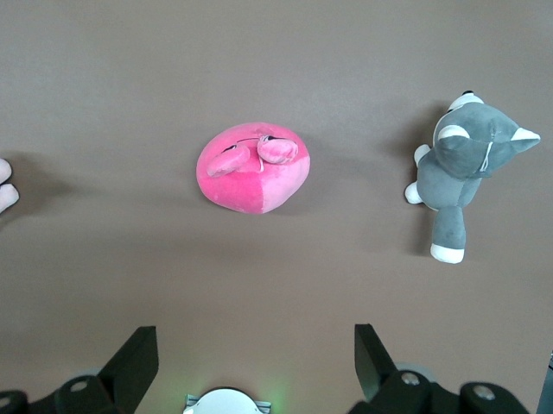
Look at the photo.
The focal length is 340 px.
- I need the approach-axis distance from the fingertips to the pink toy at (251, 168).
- It's 0.326 m.
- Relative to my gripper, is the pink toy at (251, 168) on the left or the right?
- Hmm, left.
